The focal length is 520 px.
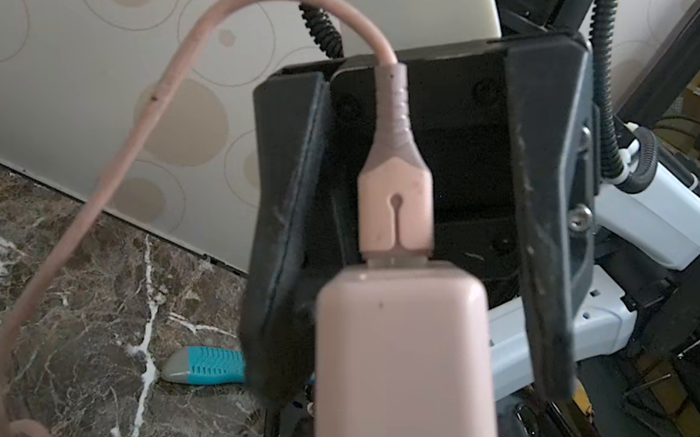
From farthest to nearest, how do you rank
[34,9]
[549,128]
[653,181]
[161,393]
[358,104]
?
[34,9] > [161,393] > [653,181] > [358,104] > [549,128]

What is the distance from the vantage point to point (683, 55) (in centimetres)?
58.6

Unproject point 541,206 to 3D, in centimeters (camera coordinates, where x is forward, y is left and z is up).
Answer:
(9.6, -3.7, 0.2)

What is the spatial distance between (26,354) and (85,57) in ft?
0.98

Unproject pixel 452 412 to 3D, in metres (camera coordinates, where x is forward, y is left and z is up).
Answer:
(0.076, -0.015, -0.025)

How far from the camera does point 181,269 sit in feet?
1.92

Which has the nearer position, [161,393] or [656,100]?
[161,393]

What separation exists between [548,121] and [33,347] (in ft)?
1.47

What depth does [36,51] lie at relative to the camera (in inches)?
22.48

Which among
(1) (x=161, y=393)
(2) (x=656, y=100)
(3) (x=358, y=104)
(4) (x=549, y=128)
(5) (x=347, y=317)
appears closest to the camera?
(5) (x=347, y=317)

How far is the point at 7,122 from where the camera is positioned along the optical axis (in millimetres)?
606

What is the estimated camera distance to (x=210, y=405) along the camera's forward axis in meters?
0.49

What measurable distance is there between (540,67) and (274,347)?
0.09m

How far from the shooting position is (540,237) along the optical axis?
92mm

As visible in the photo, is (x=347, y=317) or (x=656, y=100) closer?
(x=347, y=317)

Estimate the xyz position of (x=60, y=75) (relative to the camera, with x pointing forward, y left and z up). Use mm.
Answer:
(584, 310, 149)

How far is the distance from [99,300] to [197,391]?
0.12 meters

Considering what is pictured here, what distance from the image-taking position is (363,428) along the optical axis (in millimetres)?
77

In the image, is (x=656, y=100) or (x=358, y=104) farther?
(x=656, y=100)

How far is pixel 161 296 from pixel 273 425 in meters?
0.16

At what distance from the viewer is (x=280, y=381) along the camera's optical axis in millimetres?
99

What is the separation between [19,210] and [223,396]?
252 mm

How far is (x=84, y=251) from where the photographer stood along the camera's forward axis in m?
0.53
